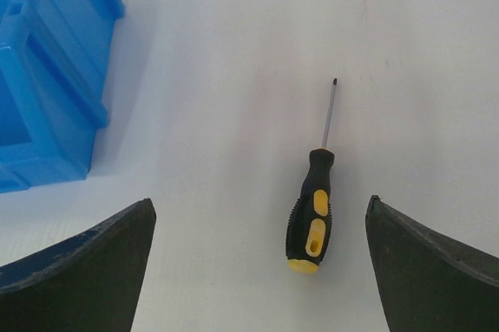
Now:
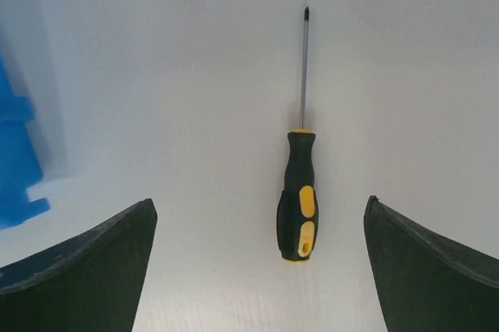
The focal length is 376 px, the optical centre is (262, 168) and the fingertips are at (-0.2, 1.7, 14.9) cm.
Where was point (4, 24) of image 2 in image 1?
[117, 72]
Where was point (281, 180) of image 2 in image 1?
[298, 190]
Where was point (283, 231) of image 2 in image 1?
[292, 231]
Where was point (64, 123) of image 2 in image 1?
[126, 135]
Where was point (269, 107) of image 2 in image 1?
[297, 137]
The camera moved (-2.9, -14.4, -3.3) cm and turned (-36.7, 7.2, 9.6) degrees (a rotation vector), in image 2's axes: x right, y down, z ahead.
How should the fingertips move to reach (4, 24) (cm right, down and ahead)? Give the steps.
In image 1: (117, 72)
Lens distortion: small
With the camera's turn undone = (117, 72) rotated by (36.7, -7.2, -9.6) degrees = (-89, -265)
Shift in y = -265 − 24 = -289 px
Pixels from centre = -265 − 168 = -433 px
Depth = (focal length × move down − pixels from centre × move ahead) ÷ shift = (376 × (-14.4) − (-433) × (-3.3)) ÷ (-289) = (-5414.4 − 1428.9) ÷ (-289) = -6843.3 ÷ (-289) = 23.7 cm
Right of the camera ≈ -16.5 cm
Down from the camera ≈ -9.2 cm
Offset = (right, down, depth) − fingertips = (-16.5, -9.2, 23.7) − (-0.2, 1.7, 14.9) = (-16.3, -10.9, 8.8) cm
Is that point where the fingertips would close? no
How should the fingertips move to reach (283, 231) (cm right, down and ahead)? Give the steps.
In image 1: (292, 231)
Lens distortion: small
With the camera's turn undone = (292, 231) rotated by (36.7, -7.2, -9.6) degrees = (233, -27)
Shift in y = -27 − 231 = -258 px
Pixels from centre = -27 − 168 = -195 px
Depth = (focal length × move down − pixels from centre × move ahead) ÷ shift = (376 × (-14.4) − (-195) × (-3.3)) ÷ (-258) = (-5414.4 − 643.5) ÷ (-258) = -6057.9 ÷ (-258) = 23.5 cm
Right of the camera = (x − centre x) × depth ÷ focal length = (283 − 262) × 23.5 ÷ 376 = 1.3 cm
Down from the camera = (y − centre y) × depth ÷ focal length = (231 − 168) × 23.5 ÷ 376 = 3.9 cm
Offset = (right, down, depth) − fingertips = (1.3, 3.9, 23.5) − (-0.2, 1.7, 14.9) = (1.5, 2.2, 8.6) cm
Is that point where the fingertips would close? no
